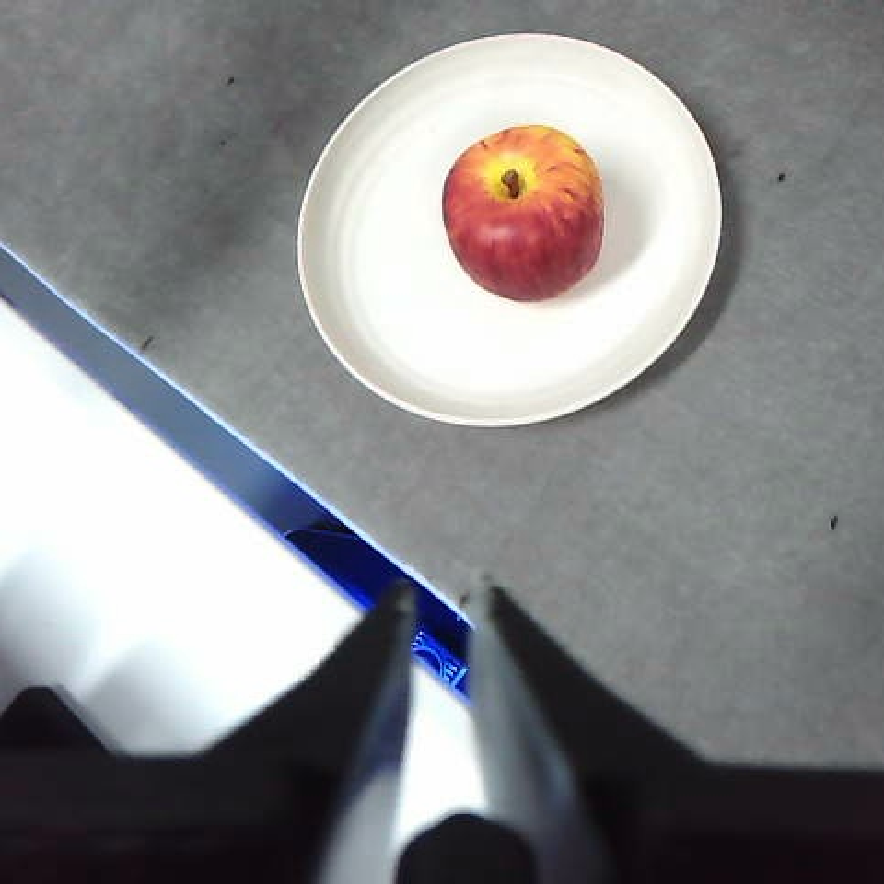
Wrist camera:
(1) Along the camera axes (x forward, y left, z up), how far is the apple from the camera in each direction? Give signed values in mm.
Solution: (350, -29, 104)
